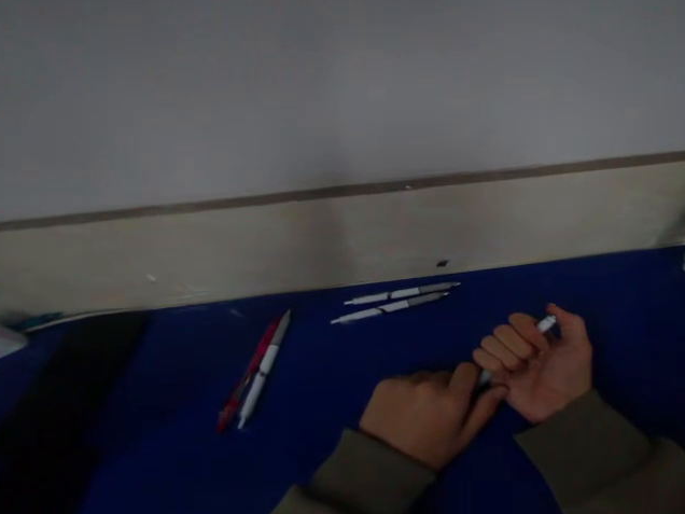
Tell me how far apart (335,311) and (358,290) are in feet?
0.142

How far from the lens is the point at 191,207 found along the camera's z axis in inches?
14.08

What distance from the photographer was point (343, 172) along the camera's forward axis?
31.7cm

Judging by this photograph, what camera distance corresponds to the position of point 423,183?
32.2 cm

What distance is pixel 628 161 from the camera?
0.965 ft

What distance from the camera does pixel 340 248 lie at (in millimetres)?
408

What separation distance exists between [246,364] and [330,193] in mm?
252

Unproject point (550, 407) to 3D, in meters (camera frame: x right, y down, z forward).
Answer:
(0.167, 0.159, 0.285)

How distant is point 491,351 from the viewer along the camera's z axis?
314 millimetres

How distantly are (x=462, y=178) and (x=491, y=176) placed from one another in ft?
0.091

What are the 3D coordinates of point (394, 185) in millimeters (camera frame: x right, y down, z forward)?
(49, -91, 325)

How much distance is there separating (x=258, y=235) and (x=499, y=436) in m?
0.320

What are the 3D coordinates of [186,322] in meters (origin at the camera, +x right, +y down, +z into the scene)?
(-0.181, 0.099, 0.471)

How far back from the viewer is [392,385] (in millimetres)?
317

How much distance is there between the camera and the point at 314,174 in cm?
32.2

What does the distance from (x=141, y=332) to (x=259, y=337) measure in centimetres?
14.9

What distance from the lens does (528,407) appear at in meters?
0.293

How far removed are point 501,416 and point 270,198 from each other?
32.5 centimetres
